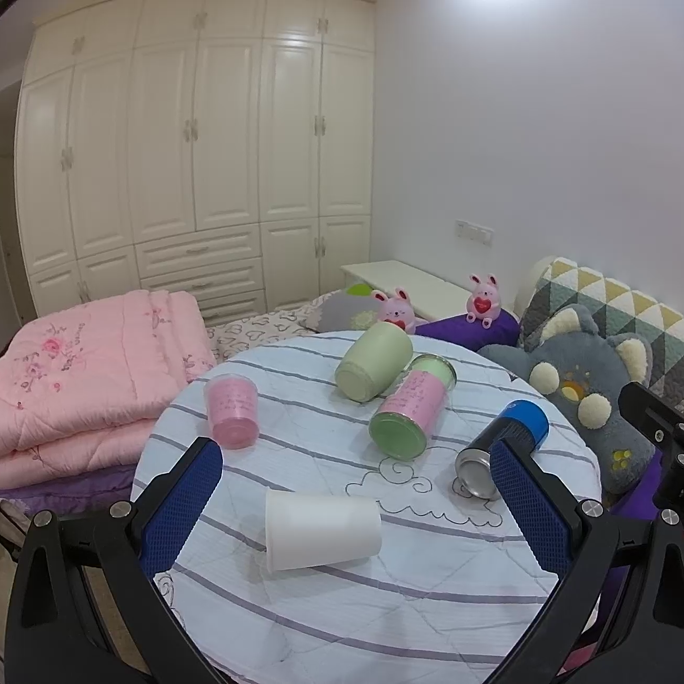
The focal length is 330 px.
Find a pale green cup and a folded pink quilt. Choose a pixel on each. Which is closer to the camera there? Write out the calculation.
Pale green cup: pixel (374, 367), depth ~ 41.0 cm
Folded pink quilt: pixel (82, 378), depth ~ 67.0 cm
Compare the depths: 41.0 < 67.0
Answer: pale green cup
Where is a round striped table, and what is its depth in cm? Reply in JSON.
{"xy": [414, 604], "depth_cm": 19.3}
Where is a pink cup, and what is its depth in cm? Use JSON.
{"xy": [232, 413], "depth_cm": 32.8}
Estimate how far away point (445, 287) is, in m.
1.60
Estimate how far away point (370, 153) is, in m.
1.93
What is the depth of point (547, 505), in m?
0.07
